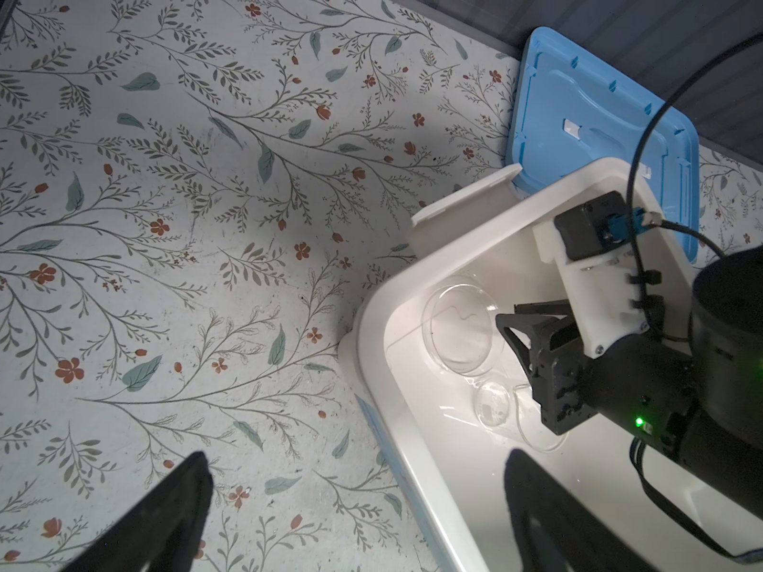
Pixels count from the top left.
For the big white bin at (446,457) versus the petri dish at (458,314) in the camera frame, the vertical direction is down.
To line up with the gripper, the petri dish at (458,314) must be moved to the left in this image.
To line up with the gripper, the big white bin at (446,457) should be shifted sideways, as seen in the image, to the left.
